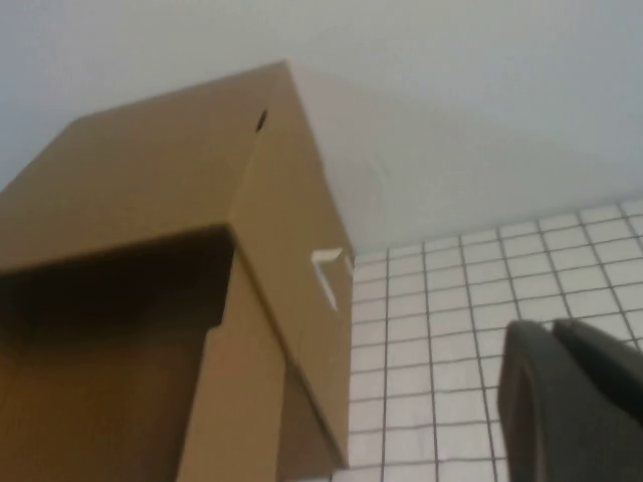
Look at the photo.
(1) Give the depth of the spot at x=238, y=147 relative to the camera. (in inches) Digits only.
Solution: 19.6
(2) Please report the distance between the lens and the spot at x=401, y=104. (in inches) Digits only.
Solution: 27.0
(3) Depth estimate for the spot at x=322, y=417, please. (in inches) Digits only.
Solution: 19.5
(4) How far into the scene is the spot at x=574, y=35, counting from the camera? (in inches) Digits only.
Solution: 24.5
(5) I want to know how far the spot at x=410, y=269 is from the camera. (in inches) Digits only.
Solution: 29.6
